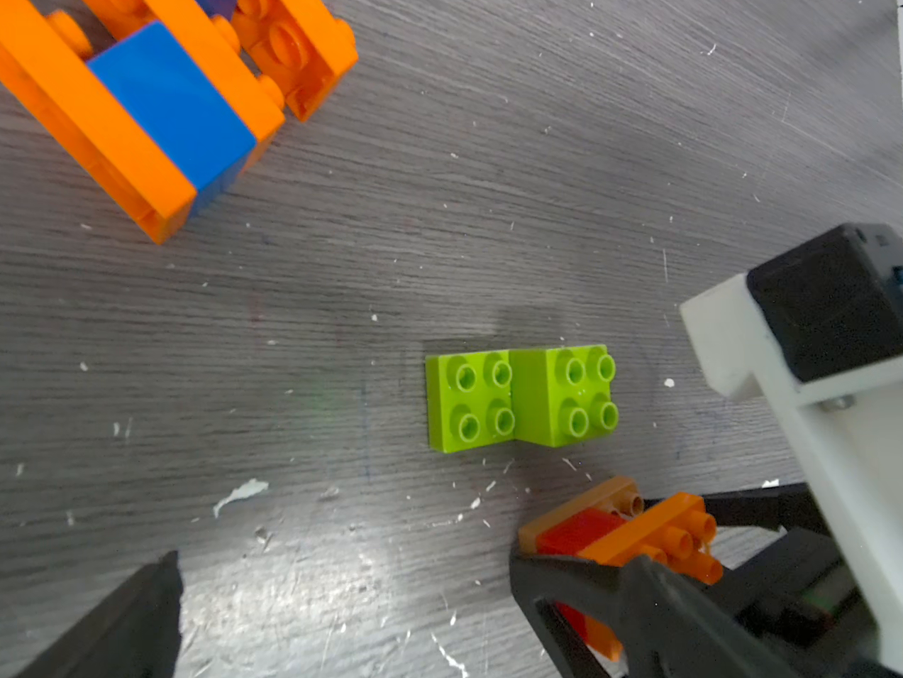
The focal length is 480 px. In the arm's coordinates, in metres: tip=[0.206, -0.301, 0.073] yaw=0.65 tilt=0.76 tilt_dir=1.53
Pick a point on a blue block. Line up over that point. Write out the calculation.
Blue block: pixel (146, 70)
Where the gripper would land: (289, 516)
Offset right in the picture ≈ -0.045 m
Offset up in the picture ≈ 0.104 m
Picture right, in the arm's axes = (cos(yaw), sin(yaw)) = (cos(0.65), sin(0.65)) = (0.796, 0.605)
Picture up, in the arm's axes = (-sin(yaw), cos(yaw)) = (-0.605, 0.796)
Move = offset right × picture right + offset up × picture up = -0.045 × (0.796, 0.605) + 0.104 × (-0.605, 0.796) = (-0.099, 0.056) m
Goal = tip + move = (0.206, -0.301) + (-0.099, 0.056) = (0.107, -0.245) m
Length of the move = √((-0.099)² + 0.056²) = 0.114 m
Lined up before the move (within 0.02 m)? 0.114 ≥ 0.02, so no
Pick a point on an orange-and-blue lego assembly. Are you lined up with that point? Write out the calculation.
Orange-and-blue lego assembly: pixel (160, 112)
Where the gripper would land: (289, 516)
Offset right in the picture ≈ -0.042 m
Offset up in the picture ≈ 0.096 m
Picture right, in the arm's axes = (cos(yaw), sin(yaw)) = (cos(0.65), sin(0.65)) = (0.796, 0.605)
Picture up, in the arm's axes = (-sin(yaw), cos(yaw)) = (-0.605, 0.796)
Move = offset right × picture right + offset up × picture up = -0.042 × (0.796, 0.605) + 0.096 × (-0.605, 0.796) = (-0.092, 0.051) m
Goal = tip + move = (0.206, -0.301) + (-0.092, 0.051) = (0.114, -0.250) m
Length of the move = √((-0.092)² + 0.051²) = 0.105 m
Lined up (within 0.02 m)? 0.105 ≥ 0.02, so no
